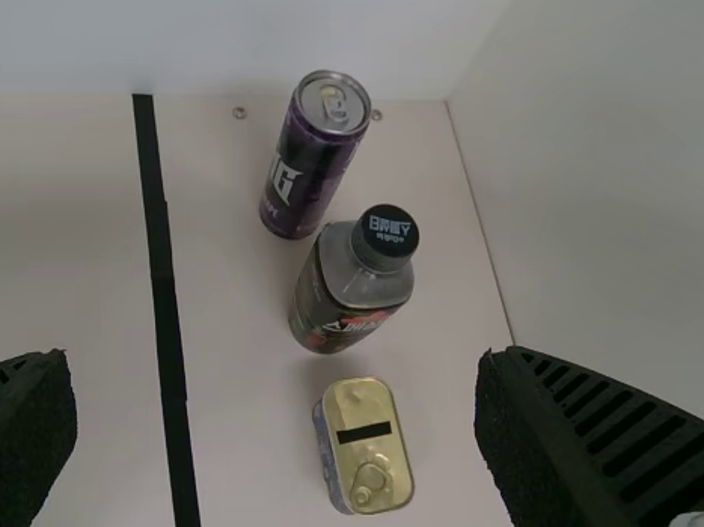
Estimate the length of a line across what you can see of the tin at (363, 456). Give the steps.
True size ≈ 9.8 cm
Endpoints: (344, 380), (377, 512)
Size in pixels = √((377 − 344)² + (512 − 380)²) = 136 px
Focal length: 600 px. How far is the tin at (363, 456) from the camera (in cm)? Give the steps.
Distance from the camera = focal length × true size ÷ size in pixels = 600 × 9.8 ÷ 136 = 43.2 cm
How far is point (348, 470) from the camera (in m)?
0.43
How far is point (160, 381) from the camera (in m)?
0.46
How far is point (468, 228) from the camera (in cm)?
58.8
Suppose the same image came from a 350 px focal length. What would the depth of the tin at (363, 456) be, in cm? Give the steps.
Distance from the camera = focal length × true size ÷ size in pixels = 350 × 9.8 ÷ 136 = 25.2 cm
